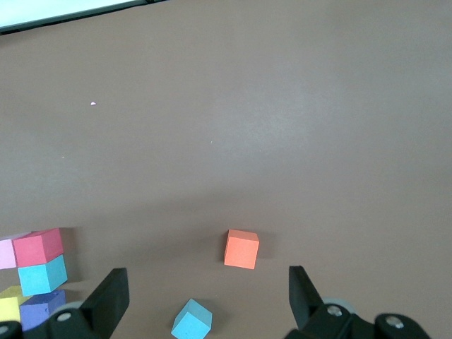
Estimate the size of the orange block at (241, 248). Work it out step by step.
Real span ≈ 7.3 cm
Edges: (239, 266), (244, 231)
Span in pixels = √((244 − 239)² + (266 − 231)²) = 35 px
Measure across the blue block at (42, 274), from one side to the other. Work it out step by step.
Real span ≈ 5.9 cm
Edges: (39, 265), (48, 292)
Span in pixels = √((48 − 39)² + (292 − 265)²) = 28 px
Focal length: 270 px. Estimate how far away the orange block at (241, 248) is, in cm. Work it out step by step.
Distance from the camera = focal length × real span ÷ span in pixels = 270 × 7.3 ÷ 35 = 56.3 cm
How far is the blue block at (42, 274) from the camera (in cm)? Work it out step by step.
Distance from the camera = focal length × real span ÷ span in pixels = 270 × 5.9 ÷ 28 = 56.9 cm
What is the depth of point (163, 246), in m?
0.611
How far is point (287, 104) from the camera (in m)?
0.591
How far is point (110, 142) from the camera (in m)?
0.600
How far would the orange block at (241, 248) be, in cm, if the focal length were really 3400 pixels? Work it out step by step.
Distance from the camera = focal length × real span ÷ span in pixels = 3400 × 7.3 ÷ 35 = 709.1 cm
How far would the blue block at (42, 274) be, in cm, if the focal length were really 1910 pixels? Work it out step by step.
Distance from the camera = focal length × real span ÷ span in pixels = 1910 × 5.9 ÷ 28 = 402.5 cm
